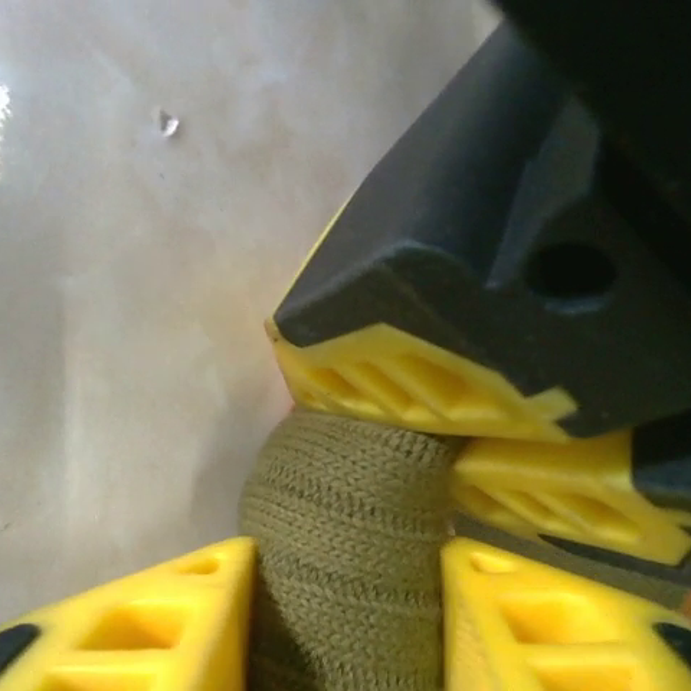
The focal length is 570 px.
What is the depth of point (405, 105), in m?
0.141
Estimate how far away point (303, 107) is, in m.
0.122
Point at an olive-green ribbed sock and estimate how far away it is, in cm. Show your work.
Pixel: (346, 504)
Endpoints: (259, 549), (438, 563)
Span in the image = √((438 − 259)² + (563 − 549)²) = 180 px
Physical span ≈ 2.6 cm
Distance = focal length × physical span ÷ span in the image = 570 × 2.6 ÷ 180 = 8.2 cm
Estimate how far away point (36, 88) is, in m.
0.091
